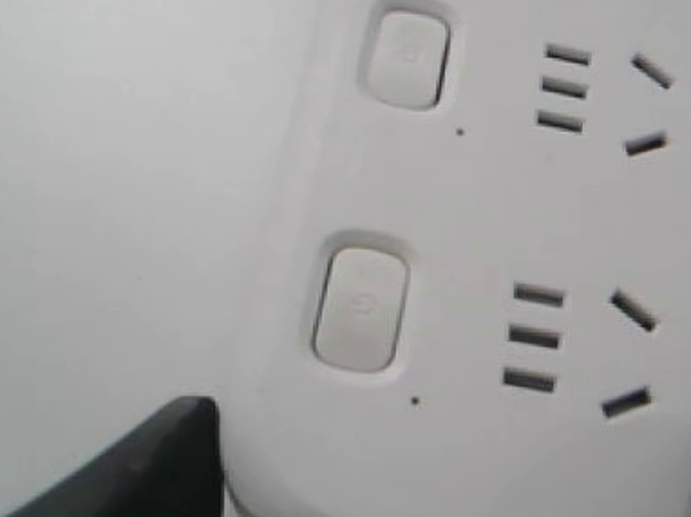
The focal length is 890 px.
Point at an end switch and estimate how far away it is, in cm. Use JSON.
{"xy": [360, 306], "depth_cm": 12.3}
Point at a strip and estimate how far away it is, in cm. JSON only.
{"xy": [507, 223], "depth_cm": 13.2}
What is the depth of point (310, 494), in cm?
11.4
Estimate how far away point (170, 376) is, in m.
0.148
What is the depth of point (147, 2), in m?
0.171
